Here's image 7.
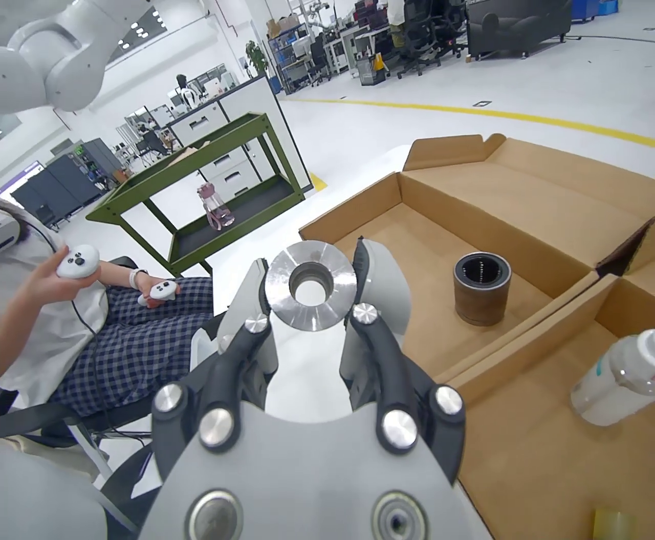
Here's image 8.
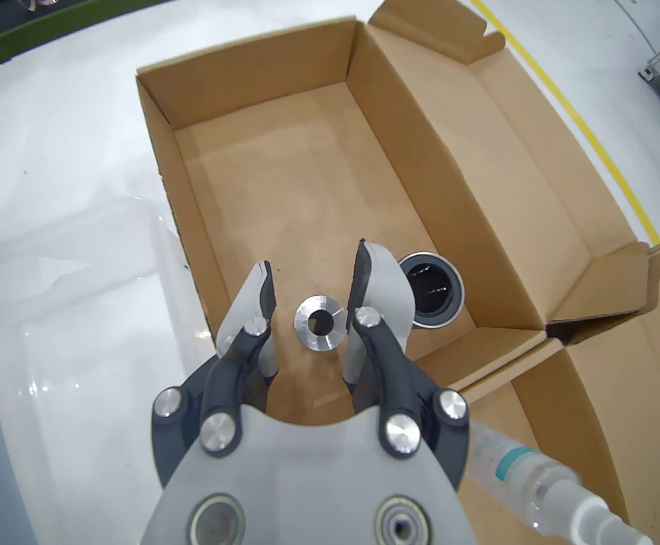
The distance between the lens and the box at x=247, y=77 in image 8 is 0.24 m.
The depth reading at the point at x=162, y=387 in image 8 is 0.20 m.
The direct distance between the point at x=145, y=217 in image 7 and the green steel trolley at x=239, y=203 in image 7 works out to 2.86 m.
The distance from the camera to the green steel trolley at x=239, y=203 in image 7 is 1.30 m.
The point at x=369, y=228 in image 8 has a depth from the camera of 0.24 m.
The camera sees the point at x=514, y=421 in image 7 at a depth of 0.20 m.
